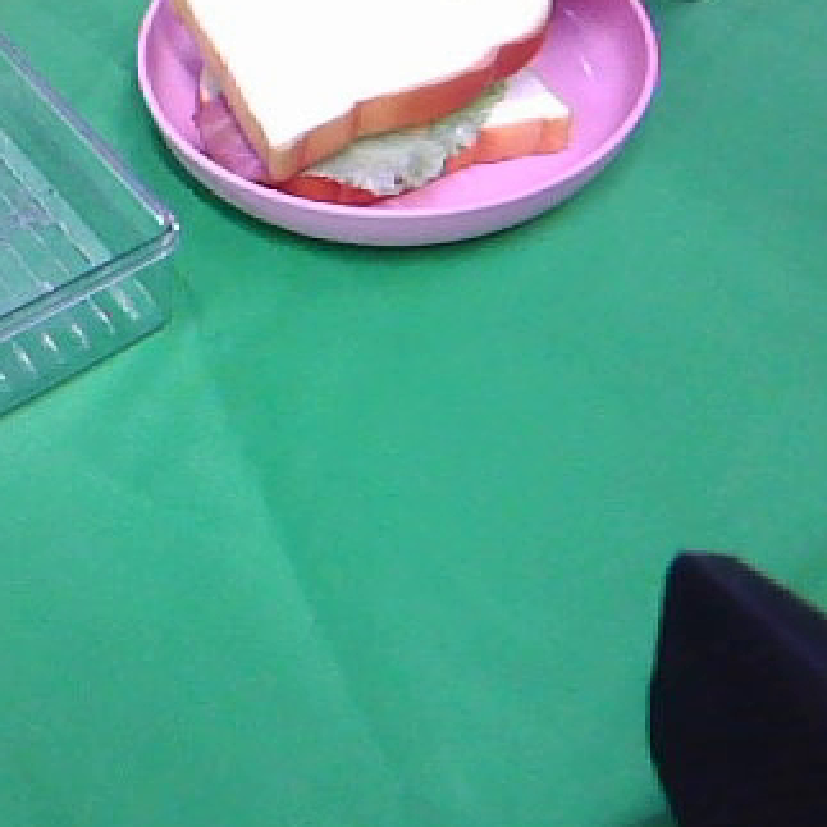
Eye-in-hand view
Along the line the hand is pointing, how far ahead of the fingertips does the bread slice located at x=369, y=21 lie (cm)? Answer in JSON. -> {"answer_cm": 39.7}
Is the bread slice located at x=369, y=21 rightward of where the gripper currently is? Answer in JSON. -> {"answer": true}
